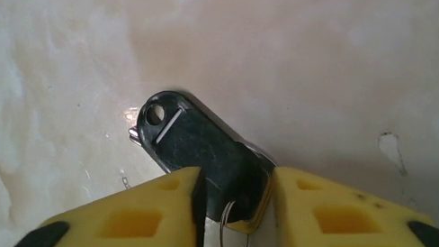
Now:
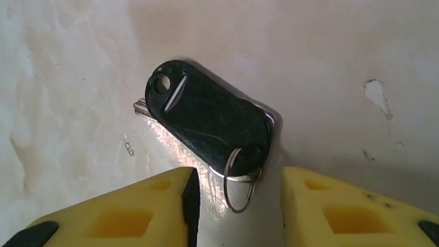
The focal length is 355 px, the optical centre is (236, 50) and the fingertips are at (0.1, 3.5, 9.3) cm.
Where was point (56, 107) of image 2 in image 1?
[47, 133]
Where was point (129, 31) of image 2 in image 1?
[128, 57]
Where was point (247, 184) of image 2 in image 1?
[243, 235]
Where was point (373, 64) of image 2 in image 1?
[389, 116]
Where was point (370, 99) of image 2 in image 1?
[384, 153]
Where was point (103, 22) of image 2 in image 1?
[100, 45]
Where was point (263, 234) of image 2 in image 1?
out of view
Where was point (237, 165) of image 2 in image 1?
[233, 212]
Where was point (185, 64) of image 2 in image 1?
[182, 97]
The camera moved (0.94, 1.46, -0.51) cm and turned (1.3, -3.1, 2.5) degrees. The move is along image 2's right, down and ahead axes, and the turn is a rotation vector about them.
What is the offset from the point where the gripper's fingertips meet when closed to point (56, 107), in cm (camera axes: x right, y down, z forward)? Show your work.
Match in image 1: (47, 133)
Lens distortion: small
Corrected for the turn = (47, 133) rotated by (-1.3, 3.1, -2.5) degrees = (74, 147)
Parallax in y = 147 - 107 = 40 px
Pixels from centre = 147 - 50 = 97 px
Depth = (focal length * move down - pixels from centre * move ahead) / parallax = (355 * 1.46 - 97 * (-0.51)) / 40 = (518.3 - (-49.47)) / 40 = 567.77 / 40 = 14.2 cm
Right of the camera = (x - centre x) * depth / focal length = (56 - 236) * 14.2 / 355 = -7.2 cm
Down from the camera = (y - centre y) * depth / focal length = (107 - 50) * 14.2 / 355 = 2.3 cm
Offset = (right, down, depth) - fingertips = (-7.2, 2.3, 14.2) - (0.1, 3.5, 9.3) = (-7.3, -1.2, 4.9) cm
Is that point where the fingertips would close? no
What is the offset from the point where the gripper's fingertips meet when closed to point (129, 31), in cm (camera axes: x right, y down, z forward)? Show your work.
Match in image 1: (128, 57)
Lens distortion: small
Corrected for the turn = (128, 57) rotated by (-1.3, 3.1, -2.5) degrees = (149, 69)
Parallax in y = 69 - 31 = 38 px
Pixels from centre = 69 - 50 = 19 px
Depth = (focal length * move down - pixels from centre * move ahead) / parallax = (355 * 1.46 - 19 * (-0.51)) / 38 = (518.3 - (-9.69)) / 38 = 527.99 / 38 = 13.9 cm
Right of the camera = (x - centre x) * depth / focal length = (129 - 236) * 13.9 / 355 = -4.2 cm
Down from the camera = (y - centre y) * depth / focal length = (31 - 50) * 13.9 / 355 = -0.7 cm
Offset = (right, down, depth) - fingertips = (-4.2, -0.7, 13.9) - (0.1, 3.5, 9.3) = (-4.3, -4.2, 4.6) cm
Is that point where the fingertips would close? no
